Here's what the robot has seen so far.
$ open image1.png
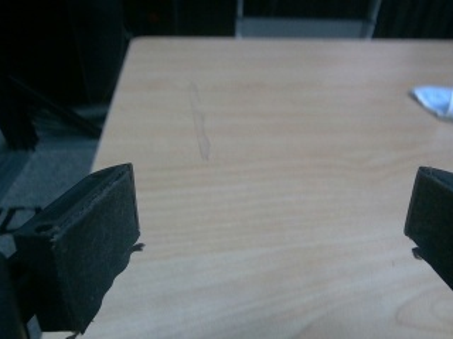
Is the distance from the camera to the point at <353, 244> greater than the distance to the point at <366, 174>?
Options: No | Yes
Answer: No
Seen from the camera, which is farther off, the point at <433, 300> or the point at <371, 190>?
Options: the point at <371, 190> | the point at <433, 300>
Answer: the point at <371, 190>
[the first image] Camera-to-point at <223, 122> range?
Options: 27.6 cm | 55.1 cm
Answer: 27.6 cm
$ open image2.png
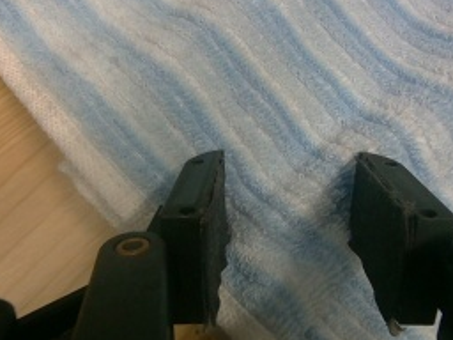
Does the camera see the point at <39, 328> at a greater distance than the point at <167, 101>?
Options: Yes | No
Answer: No
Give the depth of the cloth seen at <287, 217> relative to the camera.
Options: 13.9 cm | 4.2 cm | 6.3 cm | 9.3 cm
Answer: 9.3 cm
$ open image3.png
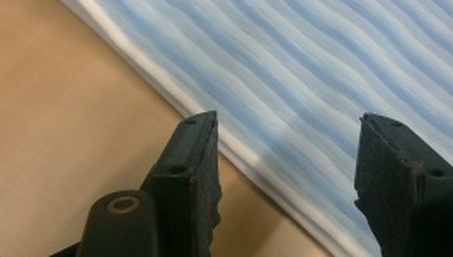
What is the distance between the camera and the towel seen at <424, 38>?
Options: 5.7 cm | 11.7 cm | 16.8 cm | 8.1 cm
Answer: 16.8 cm
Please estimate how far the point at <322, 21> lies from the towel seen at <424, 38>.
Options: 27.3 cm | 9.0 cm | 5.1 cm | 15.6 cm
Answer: 5.1 cm
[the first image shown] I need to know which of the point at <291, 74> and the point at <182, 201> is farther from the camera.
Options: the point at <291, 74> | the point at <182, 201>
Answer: the point at <291, 74>
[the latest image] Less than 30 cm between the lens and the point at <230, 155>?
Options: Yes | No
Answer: Yes
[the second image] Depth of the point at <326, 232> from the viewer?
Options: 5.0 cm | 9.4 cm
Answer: 9.4 cm
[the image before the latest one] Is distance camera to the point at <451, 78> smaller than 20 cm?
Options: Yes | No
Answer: Yes
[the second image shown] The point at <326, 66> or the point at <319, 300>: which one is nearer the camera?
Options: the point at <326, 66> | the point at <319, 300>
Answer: the point at <319, 300>
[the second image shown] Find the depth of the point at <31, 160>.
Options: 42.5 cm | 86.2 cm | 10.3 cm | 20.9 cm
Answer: 10.3 cm
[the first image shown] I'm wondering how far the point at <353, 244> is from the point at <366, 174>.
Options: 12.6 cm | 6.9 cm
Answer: 6.9 cm
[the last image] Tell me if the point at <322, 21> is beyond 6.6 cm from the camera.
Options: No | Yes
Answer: Yes
